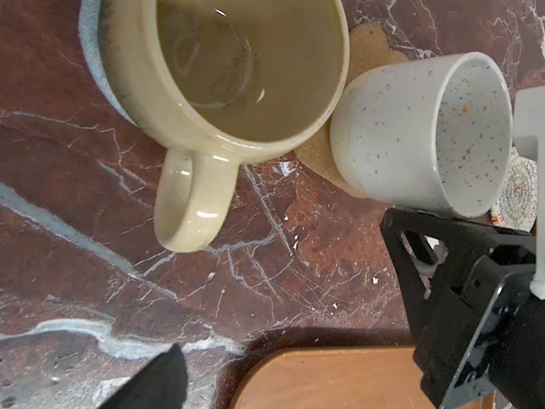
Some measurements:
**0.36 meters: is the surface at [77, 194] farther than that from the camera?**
no

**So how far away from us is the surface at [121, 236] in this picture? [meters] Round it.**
0.23 meters

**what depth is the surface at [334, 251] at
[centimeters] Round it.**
30 centimeters

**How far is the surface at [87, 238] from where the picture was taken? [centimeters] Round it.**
23 centimeters

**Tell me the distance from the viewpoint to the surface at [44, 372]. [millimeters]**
228 millimeters

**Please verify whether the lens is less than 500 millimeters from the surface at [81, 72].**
yes

